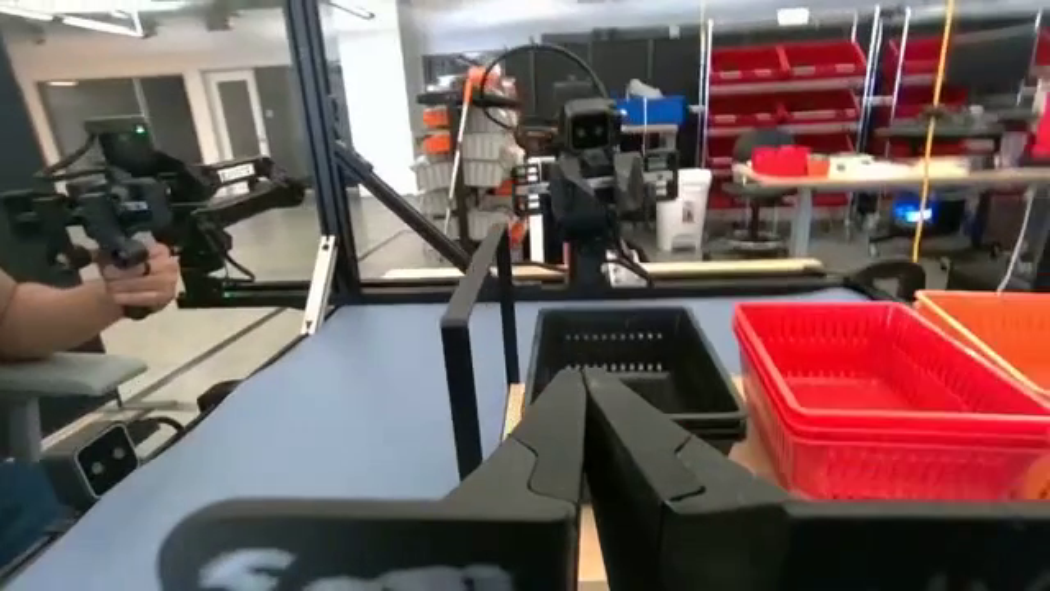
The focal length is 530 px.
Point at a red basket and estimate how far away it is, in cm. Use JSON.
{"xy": [832, 58], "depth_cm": 396.2}
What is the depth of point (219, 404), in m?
0.52
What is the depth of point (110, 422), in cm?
39.7
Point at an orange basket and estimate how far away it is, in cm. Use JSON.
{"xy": [996, 322], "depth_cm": 36.4}
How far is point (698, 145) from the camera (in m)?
4.20
